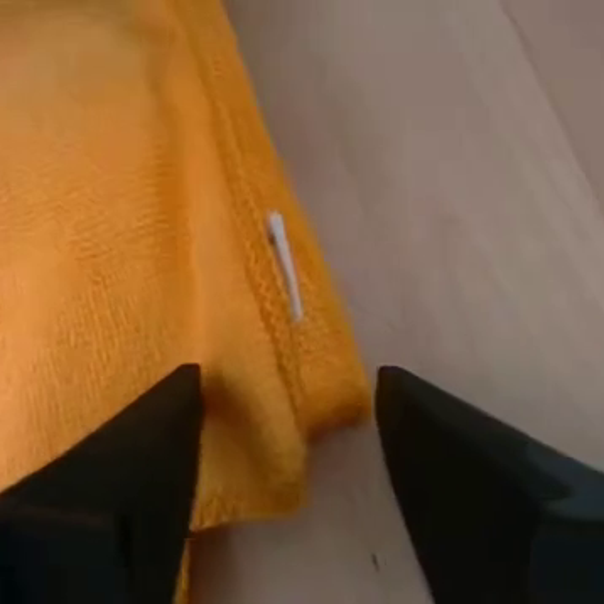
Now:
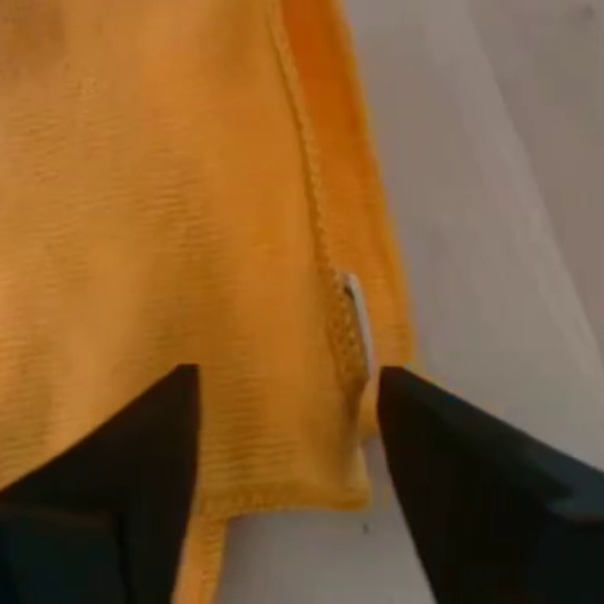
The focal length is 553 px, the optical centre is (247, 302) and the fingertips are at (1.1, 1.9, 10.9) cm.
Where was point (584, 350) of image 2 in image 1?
out of view
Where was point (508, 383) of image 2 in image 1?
[540, 381]
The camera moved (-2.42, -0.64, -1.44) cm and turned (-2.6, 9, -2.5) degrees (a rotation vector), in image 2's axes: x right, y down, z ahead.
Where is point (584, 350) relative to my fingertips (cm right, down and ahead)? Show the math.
In image 1: out of view, so can't triangulate
Estimated depth ≈ 13.7 cm
Right of the camera ≈ 8.5 cm
Down from the camera ≈ 1.2 cm
From the fingertips = (right, down, depth) - fingertips = (8.5, 1.2, 13.7) - (1.1, 1.9, 10.9) = (7.4, -0.7, 2.8) cm
Between the fingers? no
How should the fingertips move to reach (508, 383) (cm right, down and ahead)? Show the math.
In image 1: (540, 381)
Lens distortion: small
Without the rotation = (540, 381) rotated by (2.6, -9, 2.5) degrees = (432, 361)
Disparity in x = 432 - 508 = -76 px
Pixels from centre = 432 - 247 = 185 px
Depth = (focal length * move right - pixels from centre * move ahead) / disparity = (553 * (-2.42) - 185 * (-1.44)) / (-76) = (-1338.26 - (-266.4)) / (-76) = -1071.86 / (-76) = 14.1 cm
Right of the camera = (x - centre x) * depth / focal length = (508 - 247) * 14.1 / 553 = 6.7 cm
Down from the camera = (y - centre y) * depth / focal length = (383 - 302) * 14.1 / 553 = 2.1 cm
From the fingertips = (right, down, depth) - fingertips = (6.7, 2.1, 14.1) - (1.1, 1.9, 10.9) = (5.6, 0.2, 3.2) cm
Between the fingers? no
